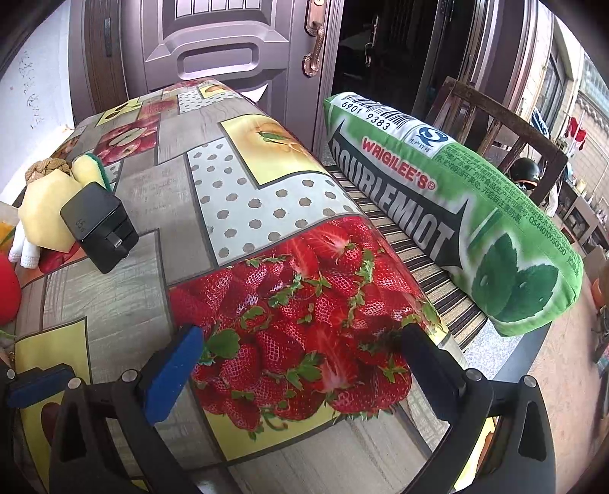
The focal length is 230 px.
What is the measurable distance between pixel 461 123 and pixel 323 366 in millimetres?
589

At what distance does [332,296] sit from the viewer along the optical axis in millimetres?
124

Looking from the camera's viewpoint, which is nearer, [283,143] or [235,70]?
[283,143]

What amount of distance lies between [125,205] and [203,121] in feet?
0.584

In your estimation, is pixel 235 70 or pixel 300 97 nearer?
pixel 235 70

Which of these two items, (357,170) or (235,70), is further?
(235,70)

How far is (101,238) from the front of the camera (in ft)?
0.352

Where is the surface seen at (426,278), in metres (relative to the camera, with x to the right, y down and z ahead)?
(0.213, 0.036, 0.362)

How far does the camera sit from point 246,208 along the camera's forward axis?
164 millimetres

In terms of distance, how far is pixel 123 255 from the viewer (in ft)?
0.427

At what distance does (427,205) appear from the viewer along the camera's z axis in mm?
350

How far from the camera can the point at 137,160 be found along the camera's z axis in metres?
0.210

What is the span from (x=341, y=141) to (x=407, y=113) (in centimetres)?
122.8

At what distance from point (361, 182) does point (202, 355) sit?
0.465 m

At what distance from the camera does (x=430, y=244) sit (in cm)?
36.9

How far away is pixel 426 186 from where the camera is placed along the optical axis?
1.121 ft

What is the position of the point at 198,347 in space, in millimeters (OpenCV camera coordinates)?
(-50, 43, 99)

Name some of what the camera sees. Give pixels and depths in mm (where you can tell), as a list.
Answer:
- big green Doublemint-style pillow [456, 205]: 301 mm
- wooden chair [495, 125]
- door [213, 49]
- sponge [42, 212]
